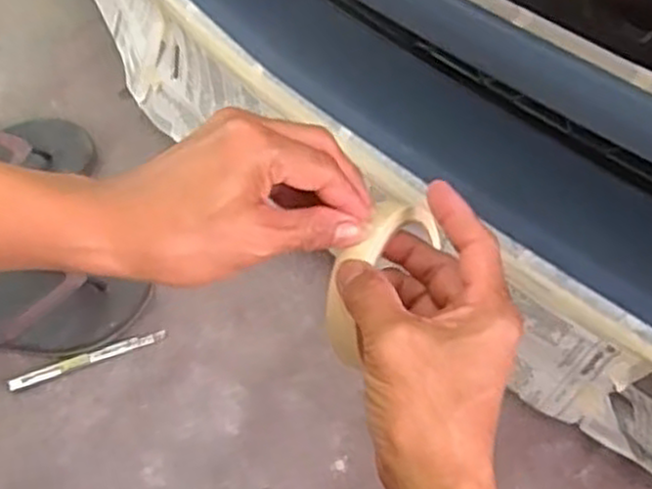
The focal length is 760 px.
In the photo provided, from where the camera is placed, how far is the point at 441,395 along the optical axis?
32.9 centimetres

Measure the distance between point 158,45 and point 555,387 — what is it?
1.597 ft

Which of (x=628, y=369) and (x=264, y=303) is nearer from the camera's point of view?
(x=628, y=369)

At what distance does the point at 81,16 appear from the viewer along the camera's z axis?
91.0cm

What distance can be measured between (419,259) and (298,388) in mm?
325

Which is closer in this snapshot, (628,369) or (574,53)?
(574,53)

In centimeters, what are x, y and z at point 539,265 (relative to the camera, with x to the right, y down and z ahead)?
(15.0, 1.5, 53.6)

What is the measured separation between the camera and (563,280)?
1.739ft

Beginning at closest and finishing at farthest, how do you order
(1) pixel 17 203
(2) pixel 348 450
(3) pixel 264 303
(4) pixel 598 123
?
(1) pixel 17 203, (4) pixel 598 123, (2) pixel 348 450, (3) pixel 264 303

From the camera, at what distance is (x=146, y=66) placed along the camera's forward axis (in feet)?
2.524

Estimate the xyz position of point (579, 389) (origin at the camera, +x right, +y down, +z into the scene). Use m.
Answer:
(0.203, 0.116, 0.612)

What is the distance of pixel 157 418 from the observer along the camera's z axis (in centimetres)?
69.1

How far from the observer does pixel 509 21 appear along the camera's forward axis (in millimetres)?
400

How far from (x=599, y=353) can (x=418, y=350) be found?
0.892 feet

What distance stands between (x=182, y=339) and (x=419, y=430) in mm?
443

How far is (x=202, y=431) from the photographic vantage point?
68.5cm

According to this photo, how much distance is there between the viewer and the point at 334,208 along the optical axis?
0.385 metres

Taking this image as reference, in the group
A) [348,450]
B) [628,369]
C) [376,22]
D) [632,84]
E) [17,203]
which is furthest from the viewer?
[348,450]

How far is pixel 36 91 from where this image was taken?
87.7 centimetres

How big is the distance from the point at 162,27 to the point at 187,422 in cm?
37.6

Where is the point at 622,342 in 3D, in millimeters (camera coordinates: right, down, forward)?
(204, 68, 526)

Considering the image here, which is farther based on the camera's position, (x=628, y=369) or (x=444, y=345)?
(x=628, y=369)

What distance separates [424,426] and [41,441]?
1.561 feet
